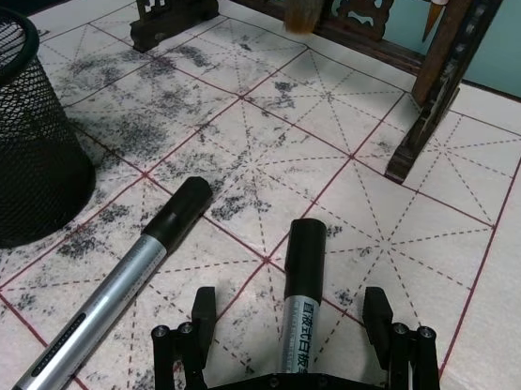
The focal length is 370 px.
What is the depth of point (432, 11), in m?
0.208
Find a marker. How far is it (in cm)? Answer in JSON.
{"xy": [44, 379], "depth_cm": 15.4}
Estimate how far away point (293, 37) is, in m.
0.362
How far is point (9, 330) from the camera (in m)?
0.178
